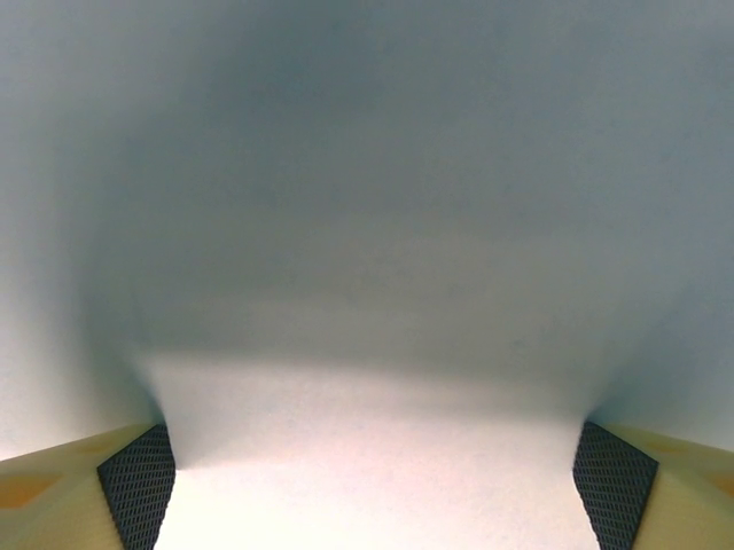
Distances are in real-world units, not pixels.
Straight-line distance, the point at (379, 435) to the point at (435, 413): 1.3 centimeters.
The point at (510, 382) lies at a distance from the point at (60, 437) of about 9.3 centimeters.
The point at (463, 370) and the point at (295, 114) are 5.4 centimeters apart.
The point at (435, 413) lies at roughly 8.9 centimeters from the camera.
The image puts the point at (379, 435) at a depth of 9.1 centimeters.
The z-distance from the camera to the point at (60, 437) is 9.2 centimeters.
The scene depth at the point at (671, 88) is 6.5 centimeters.
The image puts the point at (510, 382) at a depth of 8.6 centimeters.
